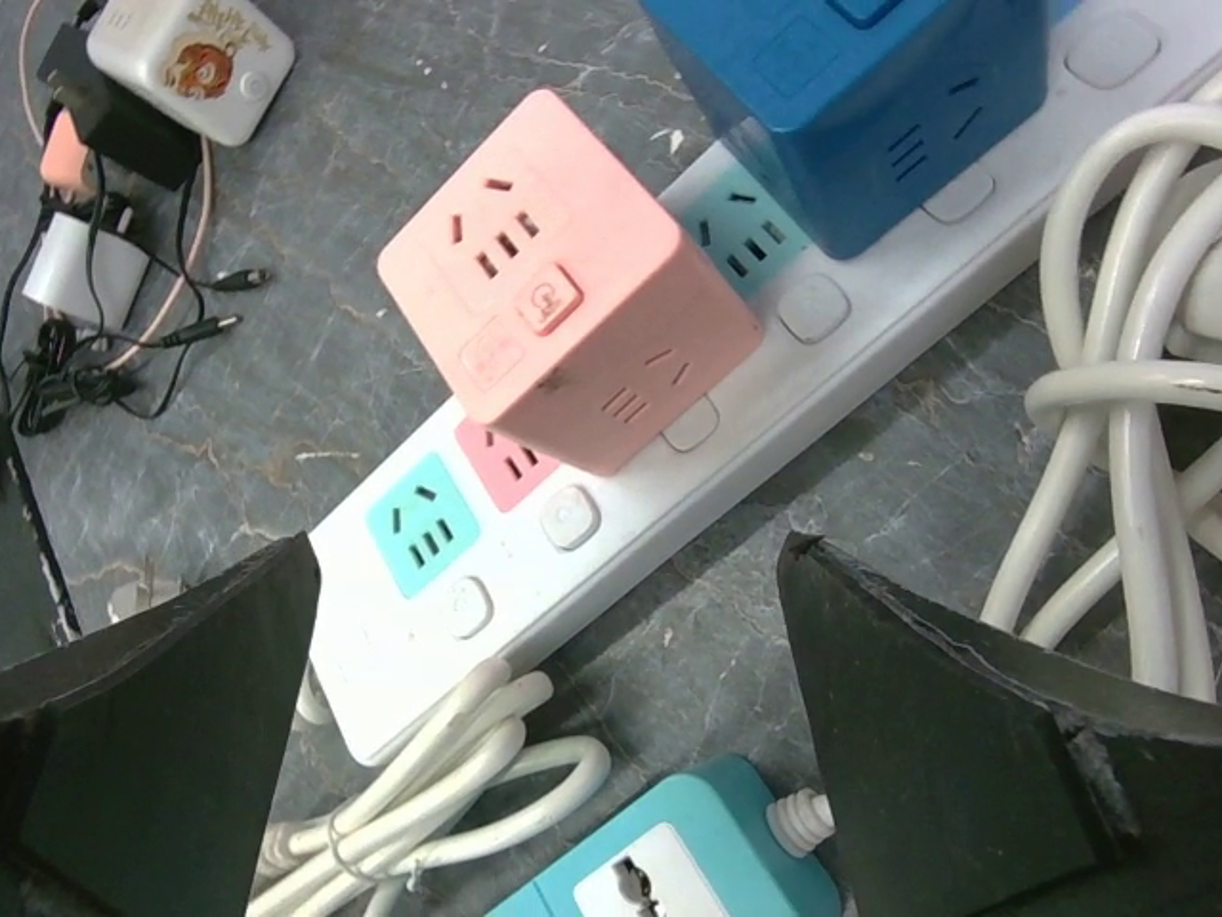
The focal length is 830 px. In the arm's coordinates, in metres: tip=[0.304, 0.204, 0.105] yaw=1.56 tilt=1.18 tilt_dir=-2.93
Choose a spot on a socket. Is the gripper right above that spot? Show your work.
Socket: pixel (854, 314)
Going straight down, the gripper lands at: (716, 592)
Offset right in the picture ≈ 0.048 m
Offset up in the picture ≈ 0.062 m
Picture right, in the arm's axes = (cos(yaw), sin(yaw)) = (cos(1.56), sin(1.56)) = (0.011, 1.000)
Picture up, in the arm's axes = (-sin(yaw), cos(yaw)) = (-1.000, 0.011)
Move = offset right × picture right + offset up × picture up = 0.048 × (0.011, 1.000) + 0.062 × (-1.000, 0.011) = (-0.061, 0.049) m
New position = tip + move = (0.304, 0.204) + (-0.061, 0.049) = (0.243, 0.253) m
Distance to move = √((-0.061)² + 0.049²) = 0.078 m
Lined up (within 0.02 m)? 0.078 ≥ 0.02, so no
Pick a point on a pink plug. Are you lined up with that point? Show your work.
Pink plug: pixel (573, 310)
Going straight down, the gripper lands at: (716, 592)
Offset right in the picture ≈ 0.002 m
Offset up in the picture ≈ 0.050 m
Picture right, in the arm's axes = (cos(yaw), sin(yaw)) = (cos(1.56), sin(1.56)) = (0.011, 1.000)
Picture up, in the arm's axes = (-sin(yaw), cos(yaw)) = (-1.000, 0.011)
Move = offset right × picture right + offset up × picture up = 0.002 × (0.011, 1.000) + 0.050 × (-1.000, 0.011) = (-0.050, 0.003) m
New position = tip + move = (0.304, 0.204) + (-0.050, 0.003) = (0.254, 0.207) m
Distance to move = √((-0.050)² + 0.003²) = 0.050 m
Lined up (within 0.02 m)? 0.050 ≥ 0.02, so no
